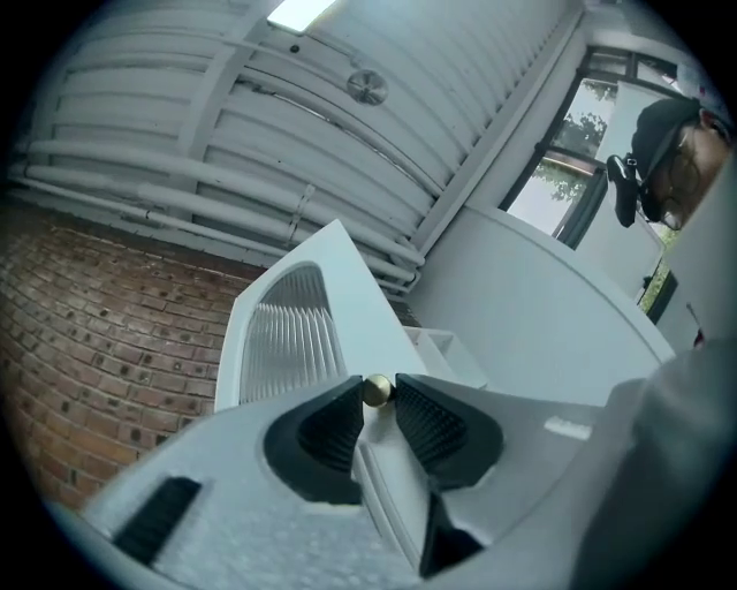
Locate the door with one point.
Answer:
[291,334]

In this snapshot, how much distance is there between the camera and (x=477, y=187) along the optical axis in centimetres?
127.2

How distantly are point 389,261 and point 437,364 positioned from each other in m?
1.000

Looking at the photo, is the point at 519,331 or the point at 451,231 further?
the point at 451,231

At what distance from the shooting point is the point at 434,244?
1.560 m

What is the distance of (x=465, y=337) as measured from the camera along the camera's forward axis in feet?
3.784

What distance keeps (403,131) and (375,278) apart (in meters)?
1.131

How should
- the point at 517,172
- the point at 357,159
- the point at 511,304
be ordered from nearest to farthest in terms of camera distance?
1. the point at 511,304
2. the point at 357,159
3. the point at 517,172

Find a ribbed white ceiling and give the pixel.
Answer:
(229, 104)

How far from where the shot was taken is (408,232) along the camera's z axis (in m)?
1.589

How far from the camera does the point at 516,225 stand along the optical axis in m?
0.974

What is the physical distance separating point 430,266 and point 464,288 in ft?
1.354

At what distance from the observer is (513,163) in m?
1.108

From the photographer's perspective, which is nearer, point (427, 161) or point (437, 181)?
point (427, 161)

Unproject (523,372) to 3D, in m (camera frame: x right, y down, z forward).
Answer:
(0.901, 0.479, 0.791)

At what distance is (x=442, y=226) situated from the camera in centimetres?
143.5

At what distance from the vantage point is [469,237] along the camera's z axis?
1289 millimetres

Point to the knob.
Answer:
[377,391]

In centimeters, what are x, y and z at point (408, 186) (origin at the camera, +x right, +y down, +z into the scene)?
(29.8, -89.5, 130.6)

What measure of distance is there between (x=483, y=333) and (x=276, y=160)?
1.784m
